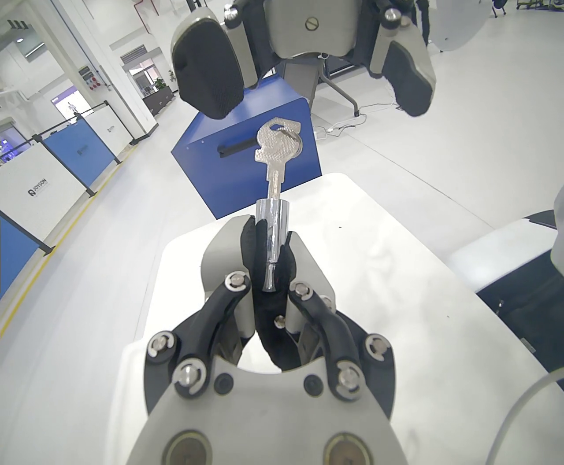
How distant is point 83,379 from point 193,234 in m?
1.283

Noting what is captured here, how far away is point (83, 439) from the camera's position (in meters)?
0.895

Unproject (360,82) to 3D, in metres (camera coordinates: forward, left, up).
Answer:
(3.054, -1.366, 2.316)

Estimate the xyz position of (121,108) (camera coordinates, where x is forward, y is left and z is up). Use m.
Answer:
(4.789, 3.531, 3.041)

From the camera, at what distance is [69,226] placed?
2.940 meters

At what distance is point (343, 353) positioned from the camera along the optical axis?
6.5 cm

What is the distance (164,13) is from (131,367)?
7.364m

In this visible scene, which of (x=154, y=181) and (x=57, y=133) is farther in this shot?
(x=57, y=133)

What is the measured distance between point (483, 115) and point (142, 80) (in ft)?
24.215

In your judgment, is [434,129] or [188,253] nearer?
[188,253]

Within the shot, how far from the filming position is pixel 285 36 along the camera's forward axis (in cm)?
13.3

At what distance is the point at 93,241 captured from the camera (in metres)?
2.330

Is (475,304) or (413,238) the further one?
(413,238)

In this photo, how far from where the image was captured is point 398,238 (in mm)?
403

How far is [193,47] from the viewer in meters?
0.116

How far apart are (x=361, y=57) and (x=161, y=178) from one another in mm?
3349

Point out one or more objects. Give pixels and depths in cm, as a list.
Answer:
- lock (274, 230): 11.5 cm
- flat silver key (277, 145): 13.7 cm

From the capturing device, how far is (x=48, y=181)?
289.8 cm
